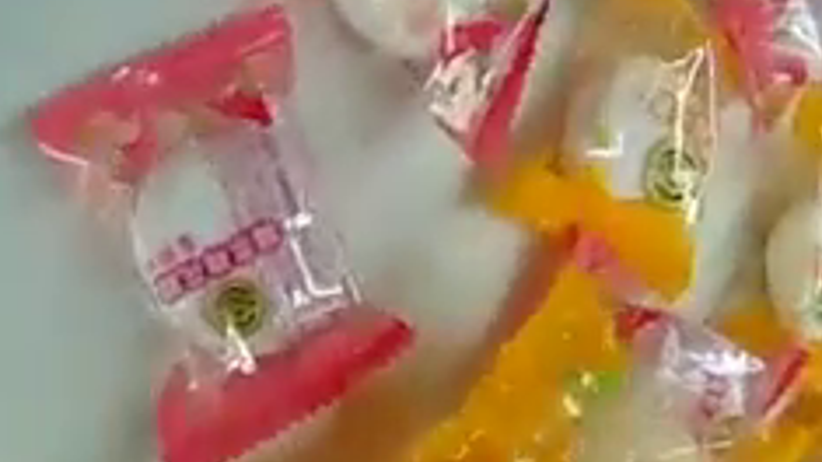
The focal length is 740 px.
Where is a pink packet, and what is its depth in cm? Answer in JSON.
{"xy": [180, 145], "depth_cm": 11.9}
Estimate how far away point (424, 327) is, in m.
0.139
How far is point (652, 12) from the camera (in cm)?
13.5
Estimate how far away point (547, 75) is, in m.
0.148
